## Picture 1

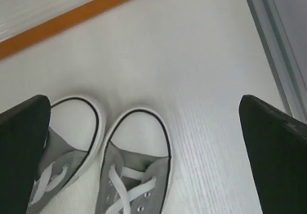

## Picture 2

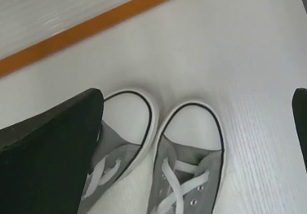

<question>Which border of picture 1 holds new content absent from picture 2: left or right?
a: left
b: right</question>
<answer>b: right</answer>
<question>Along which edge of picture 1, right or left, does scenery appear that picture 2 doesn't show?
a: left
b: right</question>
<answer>b: right</answer>
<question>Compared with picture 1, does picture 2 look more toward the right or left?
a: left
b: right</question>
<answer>a: left</answer>
